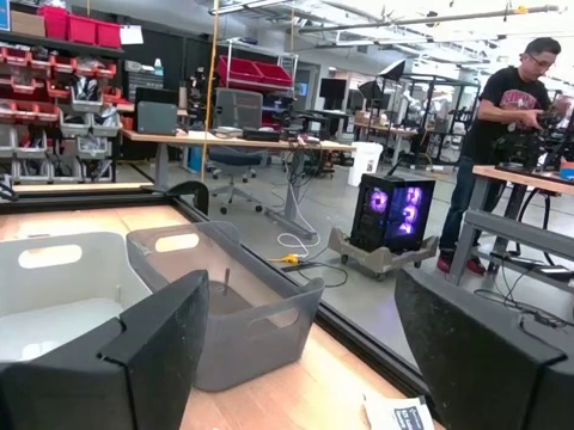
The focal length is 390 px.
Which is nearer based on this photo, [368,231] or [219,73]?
[368,231]

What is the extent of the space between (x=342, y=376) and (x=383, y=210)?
6.394 ft

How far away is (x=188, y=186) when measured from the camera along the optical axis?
0.83 metres

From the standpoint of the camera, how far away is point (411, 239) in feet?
8.10

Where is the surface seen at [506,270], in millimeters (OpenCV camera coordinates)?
(1463, 373, 2670)

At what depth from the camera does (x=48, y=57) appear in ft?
5.31

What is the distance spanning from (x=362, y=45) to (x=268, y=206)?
283.5cm

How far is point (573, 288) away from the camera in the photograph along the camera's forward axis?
211.2 cm

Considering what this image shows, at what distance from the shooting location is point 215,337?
30.9 cm

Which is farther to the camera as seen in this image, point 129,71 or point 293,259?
point 129,71

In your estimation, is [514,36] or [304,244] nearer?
[304,244]

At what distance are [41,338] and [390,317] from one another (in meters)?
1.82

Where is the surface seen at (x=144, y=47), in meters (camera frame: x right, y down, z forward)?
(-1.311, -1.538, 3.455)

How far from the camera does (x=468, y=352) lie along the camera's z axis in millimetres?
77

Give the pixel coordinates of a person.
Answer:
(507,120)

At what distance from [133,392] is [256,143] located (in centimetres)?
242.8

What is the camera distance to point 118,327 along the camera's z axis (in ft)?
0.22

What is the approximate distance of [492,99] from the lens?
7.652 ft
